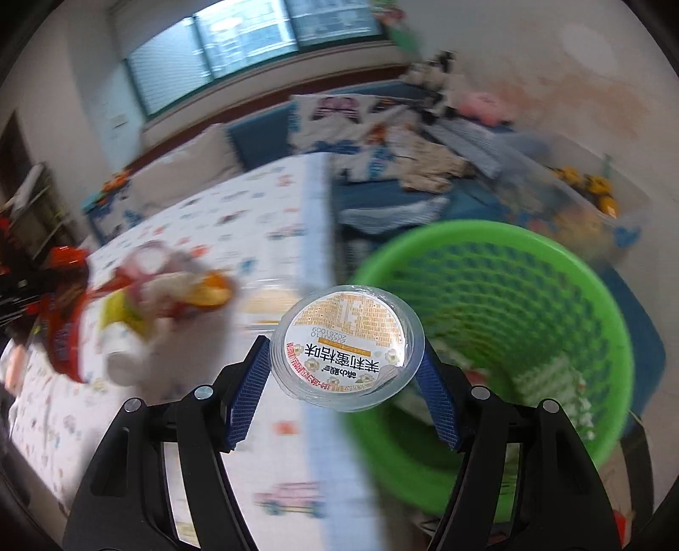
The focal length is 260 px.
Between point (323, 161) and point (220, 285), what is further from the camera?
point (323, 161)

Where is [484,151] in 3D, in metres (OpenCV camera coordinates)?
(0.487, -0.416, 0.724)

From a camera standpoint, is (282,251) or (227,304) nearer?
(227,304)

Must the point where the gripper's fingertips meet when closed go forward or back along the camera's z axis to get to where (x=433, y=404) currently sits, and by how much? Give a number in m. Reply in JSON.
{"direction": "back", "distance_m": 0.044}

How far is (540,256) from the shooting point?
0.220 metres

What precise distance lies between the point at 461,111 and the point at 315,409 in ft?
3.719

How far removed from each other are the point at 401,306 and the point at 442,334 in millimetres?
267

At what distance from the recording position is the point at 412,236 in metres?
0.243

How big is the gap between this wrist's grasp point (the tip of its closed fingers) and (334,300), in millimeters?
24

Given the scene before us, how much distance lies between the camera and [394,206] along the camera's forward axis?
2.740 ft

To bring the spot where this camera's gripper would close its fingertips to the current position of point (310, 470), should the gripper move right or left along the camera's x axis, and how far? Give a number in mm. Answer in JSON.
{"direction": "left", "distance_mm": 21}

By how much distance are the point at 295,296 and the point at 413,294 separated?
0.434 feet

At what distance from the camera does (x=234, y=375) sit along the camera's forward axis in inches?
3.30

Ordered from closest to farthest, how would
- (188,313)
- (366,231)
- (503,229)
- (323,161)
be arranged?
(503,229), (188,313), (323,161), (366,231)

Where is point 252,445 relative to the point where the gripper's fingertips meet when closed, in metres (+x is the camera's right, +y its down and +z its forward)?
(-0.066, 0.089, 0.023)

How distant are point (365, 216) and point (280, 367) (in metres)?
0.751

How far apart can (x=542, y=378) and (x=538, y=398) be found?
26mm

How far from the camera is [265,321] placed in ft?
0.659

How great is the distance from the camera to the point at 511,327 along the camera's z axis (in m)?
0.292

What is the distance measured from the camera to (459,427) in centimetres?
6.3

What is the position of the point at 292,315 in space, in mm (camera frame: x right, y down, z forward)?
(-24, 21, 125)

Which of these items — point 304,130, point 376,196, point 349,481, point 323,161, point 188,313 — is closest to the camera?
point 349,481

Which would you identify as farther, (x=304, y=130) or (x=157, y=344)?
(x=304, y=130)

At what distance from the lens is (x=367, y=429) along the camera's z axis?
13.6 cm

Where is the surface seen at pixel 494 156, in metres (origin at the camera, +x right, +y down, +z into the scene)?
(0.494, -0.380, 0.681)

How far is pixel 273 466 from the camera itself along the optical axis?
14.0cm

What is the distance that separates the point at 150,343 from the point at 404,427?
0.344 m
